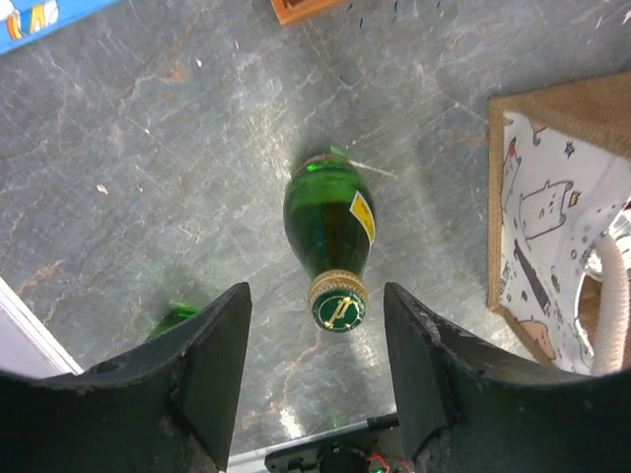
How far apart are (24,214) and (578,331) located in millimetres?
455

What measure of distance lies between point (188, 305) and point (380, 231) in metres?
0.211

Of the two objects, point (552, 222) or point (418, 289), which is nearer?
point (552, 222)

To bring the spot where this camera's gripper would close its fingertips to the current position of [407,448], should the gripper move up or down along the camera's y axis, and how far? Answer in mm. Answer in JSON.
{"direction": "down", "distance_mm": 41}

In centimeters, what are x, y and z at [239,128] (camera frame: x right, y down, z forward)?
(-6.9, -9.0, 32.2)

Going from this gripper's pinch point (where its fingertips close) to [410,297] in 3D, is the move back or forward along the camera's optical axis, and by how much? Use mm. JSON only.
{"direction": "back", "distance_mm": 28}

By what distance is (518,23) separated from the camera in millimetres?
290

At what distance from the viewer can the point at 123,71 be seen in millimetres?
301

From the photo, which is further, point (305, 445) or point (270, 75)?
point (305, 445)

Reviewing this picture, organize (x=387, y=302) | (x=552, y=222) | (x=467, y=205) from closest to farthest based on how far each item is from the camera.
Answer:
(x=387, y=302) → (x=552, y=222) → (x=467, y=205)

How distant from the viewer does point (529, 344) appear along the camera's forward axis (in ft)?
1.120

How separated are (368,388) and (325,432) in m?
0.095

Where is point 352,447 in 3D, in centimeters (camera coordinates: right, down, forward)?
(3.9, 26.7, 48.1)

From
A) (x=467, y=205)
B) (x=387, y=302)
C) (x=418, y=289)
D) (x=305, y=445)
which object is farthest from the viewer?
(x=305, y=445)

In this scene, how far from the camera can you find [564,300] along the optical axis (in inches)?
9.13

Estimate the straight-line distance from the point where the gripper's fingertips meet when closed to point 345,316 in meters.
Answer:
0.035

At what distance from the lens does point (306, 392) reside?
1.498 feet

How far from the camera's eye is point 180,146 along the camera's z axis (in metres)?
0.327

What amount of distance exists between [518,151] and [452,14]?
4.55 inches

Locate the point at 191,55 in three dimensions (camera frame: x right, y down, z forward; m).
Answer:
(-0.101, -0.140, 0.297)

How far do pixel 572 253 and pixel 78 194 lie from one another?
1.270 feet

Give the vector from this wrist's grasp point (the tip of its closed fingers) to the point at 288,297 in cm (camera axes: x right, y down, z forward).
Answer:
(-3.2, 4.4, 24.7)

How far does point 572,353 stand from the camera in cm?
26.1

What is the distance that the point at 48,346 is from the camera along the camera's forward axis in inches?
17.22

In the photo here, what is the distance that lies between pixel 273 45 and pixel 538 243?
0.792 ft

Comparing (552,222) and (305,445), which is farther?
(305,445)

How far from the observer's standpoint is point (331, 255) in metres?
0.204
